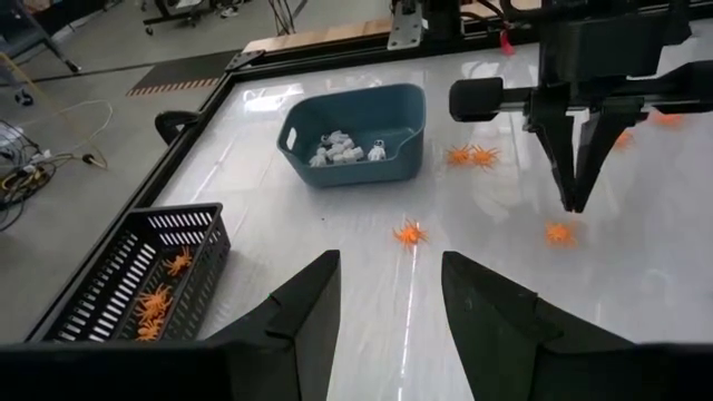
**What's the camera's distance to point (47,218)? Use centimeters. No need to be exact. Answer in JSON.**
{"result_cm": 198}

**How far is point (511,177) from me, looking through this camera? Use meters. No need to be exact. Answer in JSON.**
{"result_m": 0.35}

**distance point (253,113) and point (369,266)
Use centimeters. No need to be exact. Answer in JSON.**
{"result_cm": 35}

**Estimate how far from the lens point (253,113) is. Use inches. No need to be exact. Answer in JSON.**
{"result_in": 22}

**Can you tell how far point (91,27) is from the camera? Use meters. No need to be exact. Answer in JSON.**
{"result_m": 4.55}

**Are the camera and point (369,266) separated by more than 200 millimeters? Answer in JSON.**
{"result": true}

